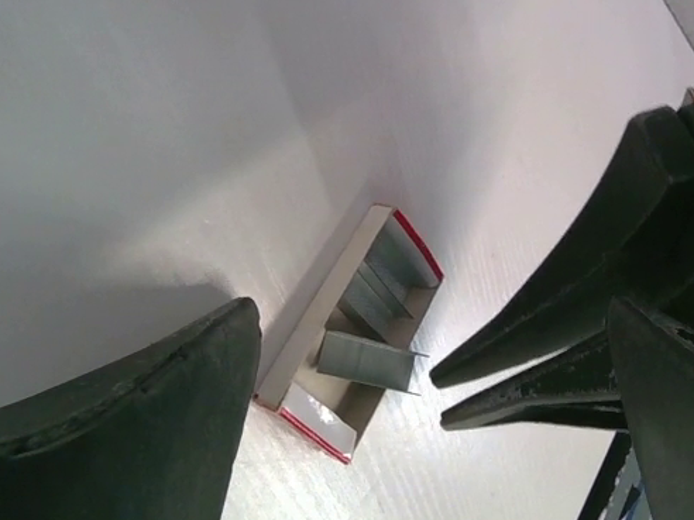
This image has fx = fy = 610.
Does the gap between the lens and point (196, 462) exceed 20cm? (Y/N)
N
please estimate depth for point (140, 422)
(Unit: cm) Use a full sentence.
From where the picture was taken, point (140, 422) is about 9.6cm away.
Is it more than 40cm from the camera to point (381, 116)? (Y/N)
N
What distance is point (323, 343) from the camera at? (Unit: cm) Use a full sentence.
The z-distance from the camera to point (323, 343) is 17.9cm.
